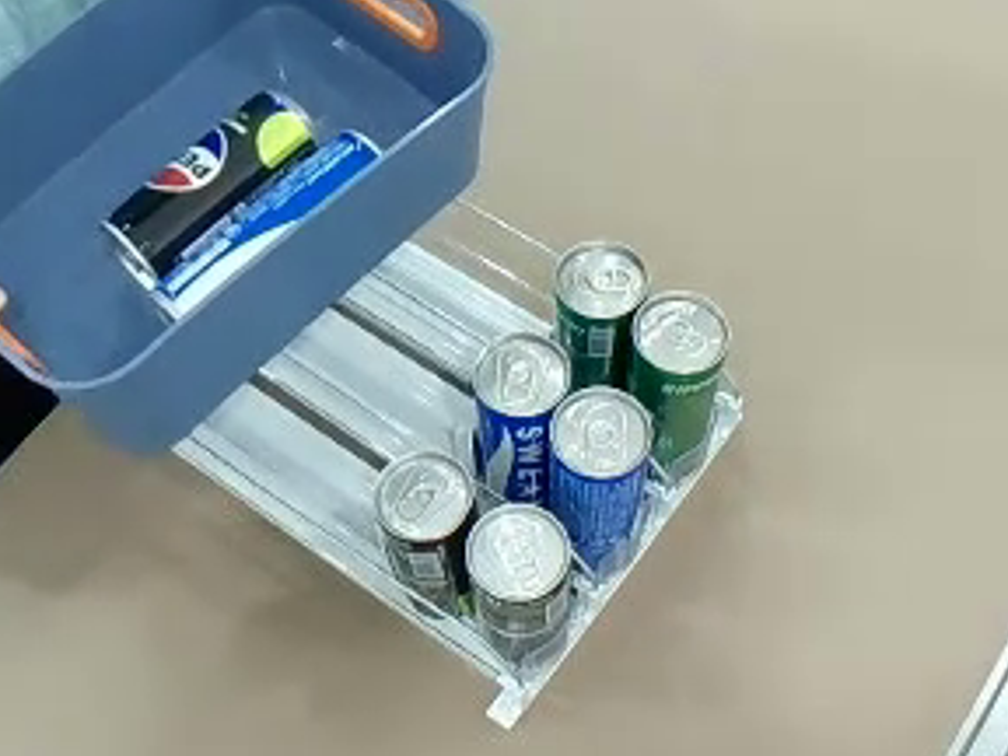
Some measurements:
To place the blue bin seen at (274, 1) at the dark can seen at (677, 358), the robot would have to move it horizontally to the right in the image.
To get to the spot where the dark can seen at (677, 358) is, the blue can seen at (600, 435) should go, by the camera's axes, 4.3 centimetres right, 4.0 centimetres up and 2.1 centimetres forward.
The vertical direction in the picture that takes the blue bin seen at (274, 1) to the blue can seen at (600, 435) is down.
